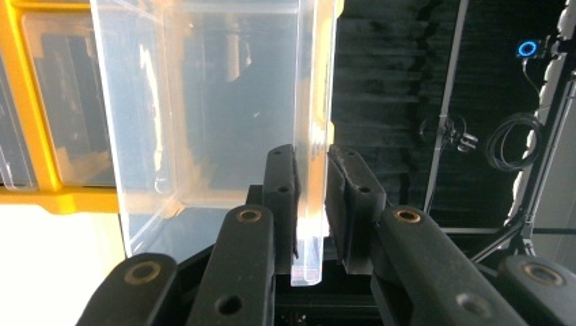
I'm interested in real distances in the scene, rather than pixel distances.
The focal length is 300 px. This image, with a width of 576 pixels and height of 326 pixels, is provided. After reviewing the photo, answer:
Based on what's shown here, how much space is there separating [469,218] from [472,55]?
1174 mm

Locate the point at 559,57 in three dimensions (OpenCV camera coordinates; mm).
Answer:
(1050, -407, 1137)

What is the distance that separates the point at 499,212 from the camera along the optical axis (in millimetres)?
2214

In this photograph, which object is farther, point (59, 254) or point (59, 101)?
point (59, 254)

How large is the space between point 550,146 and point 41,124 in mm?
1538

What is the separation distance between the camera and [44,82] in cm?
19.1

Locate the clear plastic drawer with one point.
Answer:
(204, 116)

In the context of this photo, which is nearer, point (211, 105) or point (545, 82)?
point (211, 105)

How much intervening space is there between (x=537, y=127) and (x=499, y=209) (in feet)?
4.112

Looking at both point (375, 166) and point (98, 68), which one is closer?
point (98, 68)

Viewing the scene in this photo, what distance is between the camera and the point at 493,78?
1.932 meters

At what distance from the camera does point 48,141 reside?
202 mm

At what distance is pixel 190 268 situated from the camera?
0.068m

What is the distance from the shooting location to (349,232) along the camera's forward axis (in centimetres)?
8.0

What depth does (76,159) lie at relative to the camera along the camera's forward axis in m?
0.207

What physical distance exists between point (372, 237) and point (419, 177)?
2.232 metres

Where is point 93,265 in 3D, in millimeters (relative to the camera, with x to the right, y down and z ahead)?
(-288, 153, 435)

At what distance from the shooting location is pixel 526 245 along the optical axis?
1.299 m
